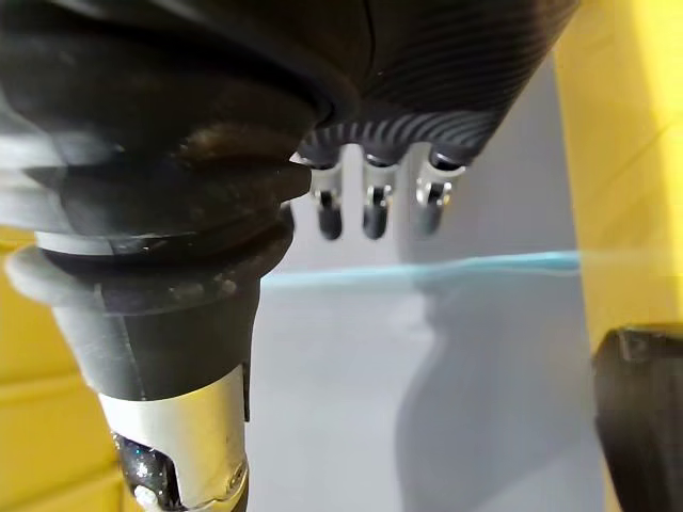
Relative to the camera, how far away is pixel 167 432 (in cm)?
8.3

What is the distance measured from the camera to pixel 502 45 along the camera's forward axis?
0.069 meters

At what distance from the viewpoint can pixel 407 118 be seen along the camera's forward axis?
3.76 inches

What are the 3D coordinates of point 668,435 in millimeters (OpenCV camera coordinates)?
(146, 72, 138)

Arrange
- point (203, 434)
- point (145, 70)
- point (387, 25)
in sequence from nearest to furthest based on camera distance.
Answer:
point (145, 70) → point (387, 25) → point (203, 434)

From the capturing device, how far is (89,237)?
5.2 cm

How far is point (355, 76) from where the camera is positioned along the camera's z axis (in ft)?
0.225

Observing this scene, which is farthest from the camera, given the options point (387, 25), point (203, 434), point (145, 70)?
point (203, 434)

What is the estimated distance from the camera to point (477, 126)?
0.323ft

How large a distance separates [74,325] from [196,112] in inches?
2.00

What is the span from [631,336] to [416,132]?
0.145 m

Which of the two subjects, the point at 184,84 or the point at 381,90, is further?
the point at 381,90

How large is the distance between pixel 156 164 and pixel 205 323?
0.035m

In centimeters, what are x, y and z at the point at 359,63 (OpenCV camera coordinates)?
(0.5, -4.2, 6.6)

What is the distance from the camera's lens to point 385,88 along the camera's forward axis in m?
0.082

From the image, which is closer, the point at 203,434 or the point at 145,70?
the point at 145,70

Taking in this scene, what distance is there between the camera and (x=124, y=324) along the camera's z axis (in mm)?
64

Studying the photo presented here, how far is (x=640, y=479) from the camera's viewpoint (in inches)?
5.98

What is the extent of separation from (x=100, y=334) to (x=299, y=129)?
0.191ft

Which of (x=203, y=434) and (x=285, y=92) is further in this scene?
(x=203, y=434)

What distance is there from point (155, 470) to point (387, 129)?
0.118 m

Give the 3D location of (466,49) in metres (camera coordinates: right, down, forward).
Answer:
(0.029, -0.047, 0.070)
